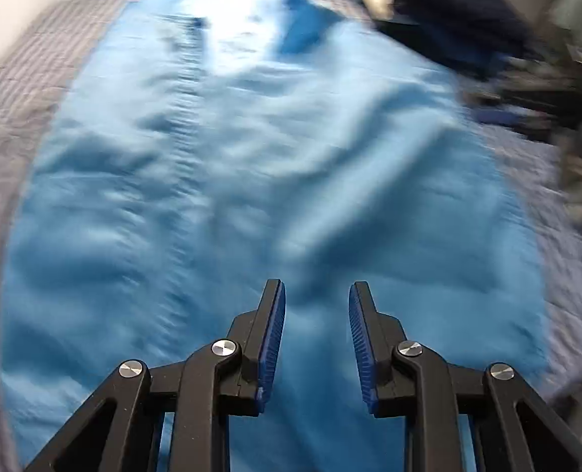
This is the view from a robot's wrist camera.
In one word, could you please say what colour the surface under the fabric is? Grey
What's the distance to the large light-blue pinstriped garment at (253, 175) from the camera position? Answer in cm. 23.6 centimeters
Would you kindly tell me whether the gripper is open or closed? The gripper is open.
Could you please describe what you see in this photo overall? A large piece of light-blue fabric, which looks like a garment, is spread out and fills most of the view. The gripper's two dark fingers reach in from the bottom edge. Some dark, blurry items are near the top right, and a greyish patterned surface shows around the fabric.
